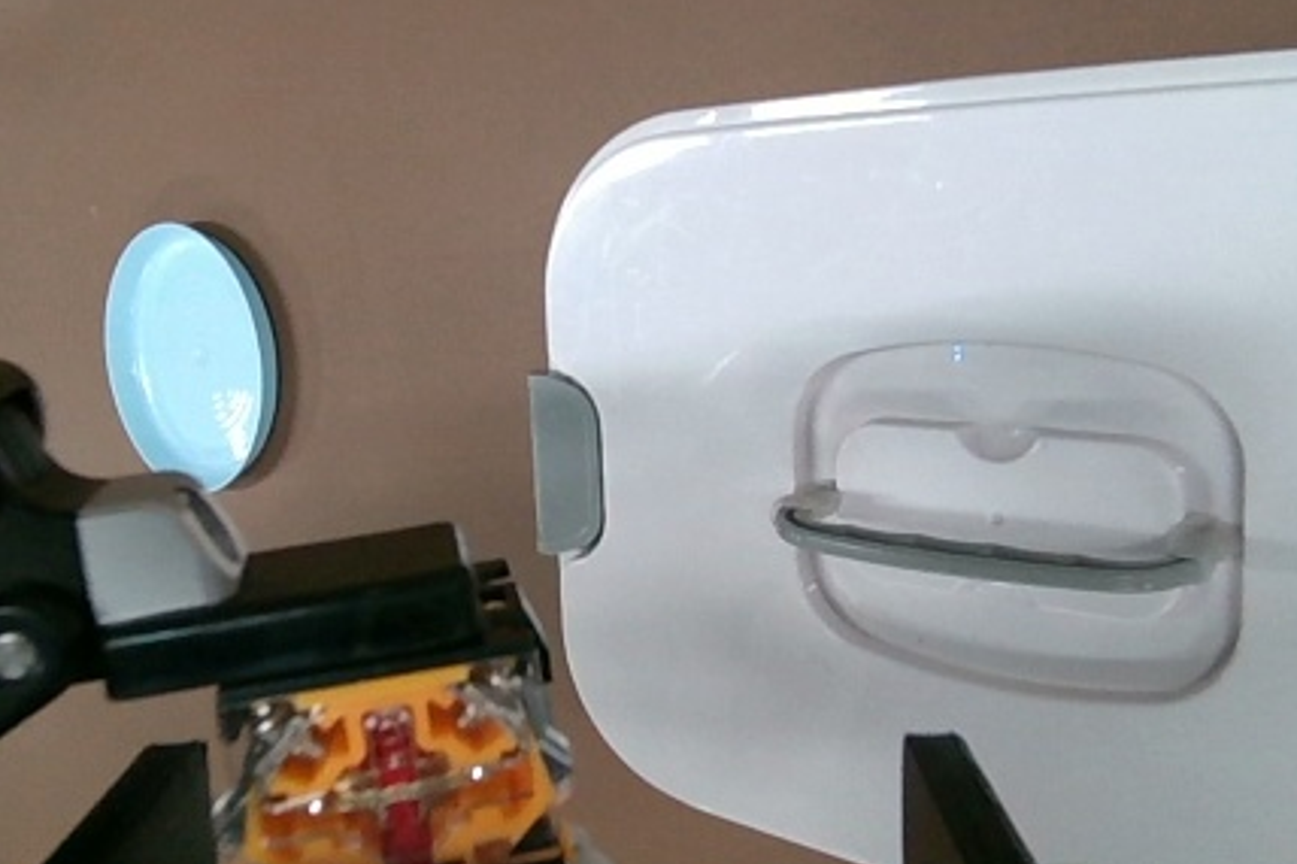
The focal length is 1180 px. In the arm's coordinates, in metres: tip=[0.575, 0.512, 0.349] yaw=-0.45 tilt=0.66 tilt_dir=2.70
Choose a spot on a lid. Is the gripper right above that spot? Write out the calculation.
Lid: pixel (1116, 425)
Spot straight below the gripper: (1035, 474)
Gap right in the image ≈ 0.021 m
Gap up in the image ≈ 0.016 m
Image right, in the arm's axes = (cos(yaw), sin(yaw)) = (cos(-0.45), sin(-0.45)) = (0.900, -0.435)
Image up, in the arm's axes = (-sin(yaw), cos(yaw)) = (0.435, 0.900)
Move = gap right × image right + gap up × image up = 0.021 × (0.900, -0.435) + 0.016 × (0.435, 0.900) = (0.026, 0.005) m
Goal = tip + move = (0.575, 0.512) + (0.026, 0.005) = (0.601, 0.517) m
Distance to move = √(0.026² + 0.005²) = 0.026 m
Lined up (within 0.02 m)? 0.026 ≥ 0.02, so no
